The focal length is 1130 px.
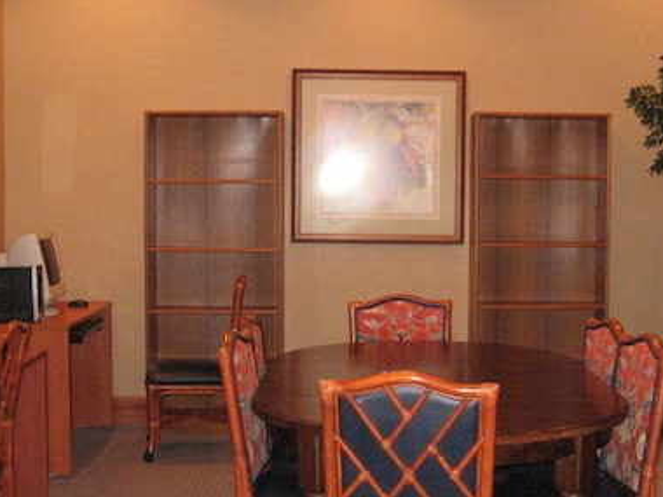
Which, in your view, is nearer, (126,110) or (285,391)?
(285,391)

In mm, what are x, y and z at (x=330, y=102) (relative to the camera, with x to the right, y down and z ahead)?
(-4, -841, 6490)

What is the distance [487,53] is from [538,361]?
284cm

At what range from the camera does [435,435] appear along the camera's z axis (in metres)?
2.83

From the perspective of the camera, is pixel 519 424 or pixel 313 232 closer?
pixel 519 424

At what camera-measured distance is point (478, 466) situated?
9.34ft

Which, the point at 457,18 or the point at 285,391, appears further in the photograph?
the point at 457,18

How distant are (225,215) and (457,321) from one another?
58.8 inches

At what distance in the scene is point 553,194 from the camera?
655 cm

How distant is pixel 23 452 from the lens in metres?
4.52

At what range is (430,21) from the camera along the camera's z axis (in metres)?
6.54

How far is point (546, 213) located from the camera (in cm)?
655

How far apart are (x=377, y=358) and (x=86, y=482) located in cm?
185

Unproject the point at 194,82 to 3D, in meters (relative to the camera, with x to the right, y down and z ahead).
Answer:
(-0.79, -0.96, 6.57)

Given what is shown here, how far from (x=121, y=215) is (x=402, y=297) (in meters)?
2.24

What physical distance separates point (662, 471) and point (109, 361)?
3056 millimetres

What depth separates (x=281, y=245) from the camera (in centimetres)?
631

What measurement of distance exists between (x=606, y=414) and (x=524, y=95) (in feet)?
11.8

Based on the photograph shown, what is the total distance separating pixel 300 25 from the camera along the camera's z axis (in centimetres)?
654

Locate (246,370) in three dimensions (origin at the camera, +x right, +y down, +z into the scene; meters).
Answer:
(-0.27, 0.40, 3.68)

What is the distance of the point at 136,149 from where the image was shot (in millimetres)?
6598
